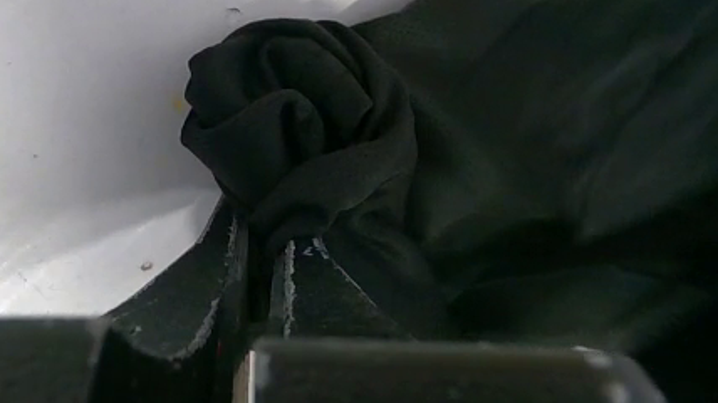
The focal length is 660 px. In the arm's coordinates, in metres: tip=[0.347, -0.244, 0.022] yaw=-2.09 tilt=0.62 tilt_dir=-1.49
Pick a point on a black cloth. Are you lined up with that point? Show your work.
Black cloth: at (591, 103)
Where the gripper would land, going straight down: (248, 181)
Gap right in the picture: about 0.101 m
Gap up in the picture: about 0.002 m
Picture right, in the arm's axes = (cos(yaw), sin(yaw)) = (cos(-2.09), sin(-2.09)) = (-0.496, -0.868)
Picture up, in the arm's axes = (-sin(yaw), cos(yaw)) = (0.868, -0.496)
Move = gap right * picture right + gap up * picture up = 0.101 * (-0.496, -0.868) + 0.002 * (0.868, -0.496) = (-0.048, -0.089) m
Goal = tip + move = (0.347, -0.244) + (-0.048, -0.089) = (0.299, -0.333) m
Distance to move = sqrt((-0.048)^2 + (-0.089)^2) = 0.101 m
Lined up (within 0.02 m)? 0.101 >= 0.02, so no
